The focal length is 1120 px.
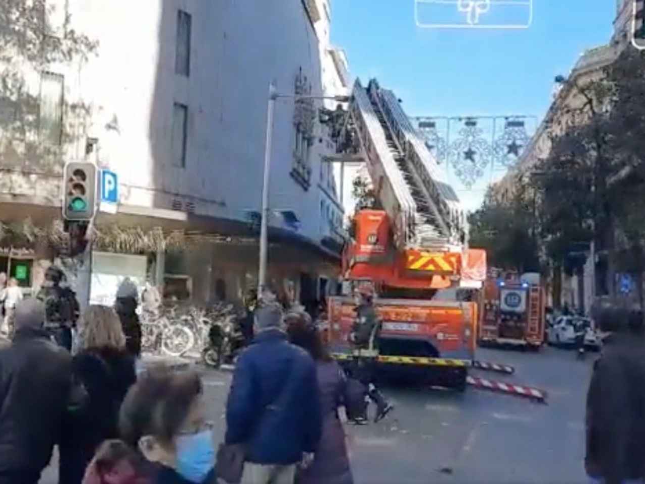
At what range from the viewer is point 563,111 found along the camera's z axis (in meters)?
39.1

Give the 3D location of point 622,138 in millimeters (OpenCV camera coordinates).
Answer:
(7122, -2446, 26675)

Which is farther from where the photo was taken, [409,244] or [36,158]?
[36,158]

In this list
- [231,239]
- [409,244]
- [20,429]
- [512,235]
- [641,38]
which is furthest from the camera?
[512,235]

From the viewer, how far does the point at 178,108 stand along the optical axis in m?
35.1

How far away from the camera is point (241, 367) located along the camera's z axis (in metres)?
5.65

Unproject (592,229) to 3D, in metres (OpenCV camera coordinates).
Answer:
(11.05, -0.53, 45.92)

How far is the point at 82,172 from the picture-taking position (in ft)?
35.7

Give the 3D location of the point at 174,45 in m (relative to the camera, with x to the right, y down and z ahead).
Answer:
(-4.63, -6.12, 34.84)

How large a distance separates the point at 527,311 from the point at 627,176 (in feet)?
28.1

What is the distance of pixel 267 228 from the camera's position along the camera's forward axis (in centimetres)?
3071

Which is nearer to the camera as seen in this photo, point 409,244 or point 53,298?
point 53,298

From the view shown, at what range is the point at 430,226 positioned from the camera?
18936 millimetres

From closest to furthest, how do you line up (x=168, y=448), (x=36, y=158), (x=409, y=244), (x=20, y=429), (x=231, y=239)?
(x=168, y=448), (x=20, y=429), (x=409, y=244), (x=36, y=158), (x=231, y=239)

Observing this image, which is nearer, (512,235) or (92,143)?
(92,143)

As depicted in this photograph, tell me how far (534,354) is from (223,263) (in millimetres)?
11722

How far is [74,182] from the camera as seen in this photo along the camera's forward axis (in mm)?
10863

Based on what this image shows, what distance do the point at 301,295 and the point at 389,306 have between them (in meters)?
36.8

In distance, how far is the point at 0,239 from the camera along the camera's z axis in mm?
30976

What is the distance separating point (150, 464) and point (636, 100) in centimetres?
2369

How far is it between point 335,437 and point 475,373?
19447mm

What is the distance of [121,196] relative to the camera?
32.1 m

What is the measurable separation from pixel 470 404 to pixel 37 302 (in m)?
12.9
